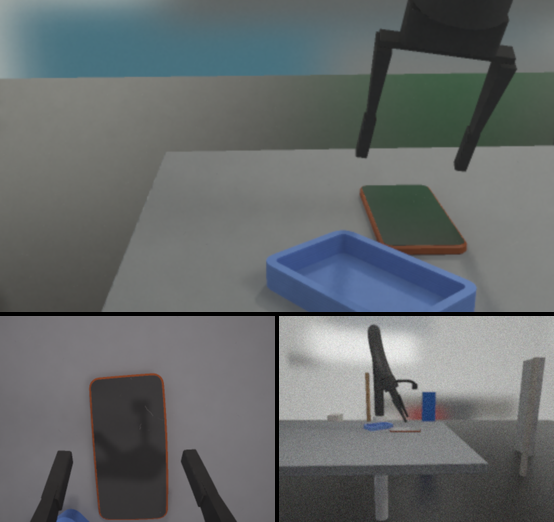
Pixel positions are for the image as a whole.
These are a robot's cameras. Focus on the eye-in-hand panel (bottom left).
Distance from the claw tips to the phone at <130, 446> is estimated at 4.5 cm.
